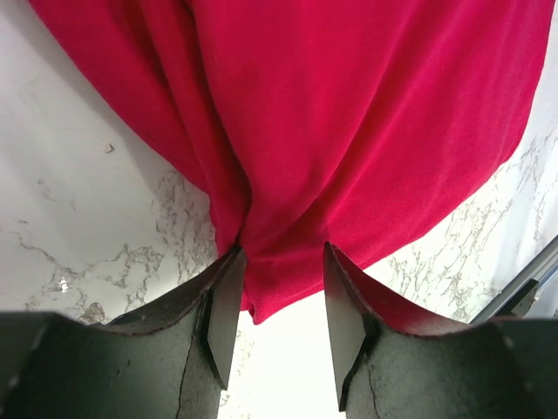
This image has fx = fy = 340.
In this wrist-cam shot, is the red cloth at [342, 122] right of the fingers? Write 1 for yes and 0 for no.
1
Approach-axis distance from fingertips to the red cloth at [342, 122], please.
Approx. 0.041 metres.
